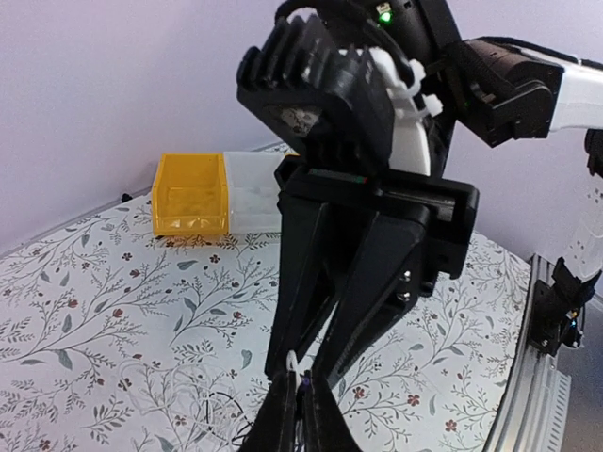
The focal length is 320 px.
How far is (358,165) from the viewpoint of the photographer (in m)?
0.14

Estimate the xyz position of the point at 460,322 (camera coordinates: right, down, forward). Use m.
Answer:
(0.260, 0.162, 0.455)

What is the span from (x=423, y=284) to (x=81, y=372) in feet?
1.25

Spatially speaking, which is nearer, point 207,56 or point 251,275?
point 251,275

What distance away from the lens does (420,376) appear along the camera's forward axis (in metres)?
0.37

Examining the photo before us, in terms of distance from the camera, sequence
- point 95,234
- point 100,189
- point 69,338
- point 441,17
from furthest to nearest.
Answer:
point 100,189 > point 95,234 > point 69,338 > point 441,17

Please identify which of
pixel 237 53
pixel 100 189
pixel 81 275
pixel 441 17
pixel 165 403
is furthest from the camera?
pixel 237 53

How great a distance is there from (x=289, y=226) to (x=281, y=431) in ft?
0.30

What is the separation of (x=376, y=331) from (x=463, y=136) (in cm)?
67.1

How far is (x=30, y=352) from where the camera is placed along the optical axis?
288 millimetres

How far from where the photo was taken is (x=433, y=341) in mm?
422

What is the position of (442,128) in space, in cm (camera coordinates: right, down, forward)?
(8.6, -5.5, 17.3)

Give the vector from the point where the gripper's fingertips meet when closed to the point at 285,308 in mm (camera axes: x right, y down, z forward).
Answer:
(-6, -16, 35)

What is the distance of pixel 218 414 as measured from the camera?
301 millimetres

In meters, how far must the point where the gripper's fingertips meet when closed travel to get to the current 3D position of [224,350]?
0.31

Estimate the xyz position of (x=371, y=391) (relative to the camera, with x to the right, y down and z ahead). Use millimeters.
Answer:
(90, 208, 350)

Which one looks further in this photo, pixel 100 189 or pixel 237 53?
pixel 237 53

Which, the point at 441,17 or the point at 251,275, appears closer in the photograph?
the point at 441,17

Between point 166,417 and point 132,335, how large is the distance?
11.7 cm

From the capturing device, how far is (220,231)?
1.623 ft

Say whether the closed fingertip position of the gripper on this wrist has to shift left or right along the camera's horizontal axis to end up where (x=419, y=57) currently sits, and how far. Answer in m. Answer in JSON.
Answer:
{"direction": "right", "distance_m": 0.065}

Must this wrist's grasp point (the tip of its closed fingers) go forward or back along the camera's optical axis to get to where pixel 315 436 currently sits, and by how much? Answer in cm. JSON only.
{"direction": "back", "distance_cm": 3.3}

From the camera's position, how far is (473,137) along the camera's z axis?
2.131 feet

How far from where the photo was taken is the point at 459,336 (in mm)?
432

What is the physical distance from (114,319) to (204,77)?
486 mm

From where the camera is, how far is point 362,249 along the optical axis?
4.94 inches

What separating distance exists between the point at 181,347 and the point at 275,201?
1.147ft
